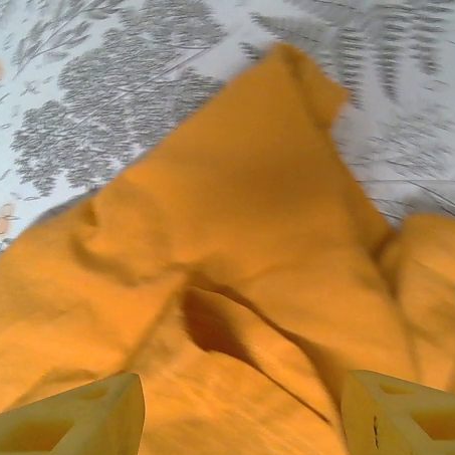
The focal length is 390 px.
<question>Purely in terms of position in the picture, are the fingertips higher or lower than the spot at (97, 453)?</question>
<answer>Higher.</answer>
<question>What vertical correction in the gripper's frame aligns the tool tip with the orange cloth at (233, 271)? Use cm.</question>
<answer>Down: 2.4 centimetres.</answer>
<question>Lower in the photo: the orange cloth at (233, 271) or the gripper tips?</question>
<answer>The gripper tips.</answer>
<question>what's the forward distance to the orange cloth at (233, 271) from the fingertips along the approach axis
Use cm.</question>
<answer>~10.0 centimetres.</answer>
